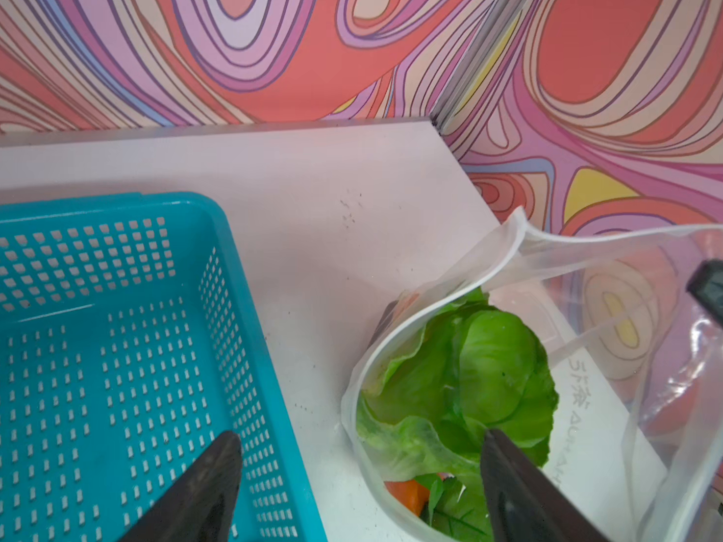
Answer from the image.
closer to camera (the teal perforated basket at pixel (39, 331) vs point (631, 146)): The teal perforated basket at pixel (39, 331).
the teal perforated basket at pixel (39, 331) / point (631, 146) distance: 76.5 centimetres.
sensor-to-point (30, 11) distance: 32.2 centimetres.
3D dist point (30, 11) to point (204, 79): 17.4 centimetres.
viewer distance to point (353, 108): 63.1 centimetres.
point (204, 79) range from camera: 45.5 centimetres.
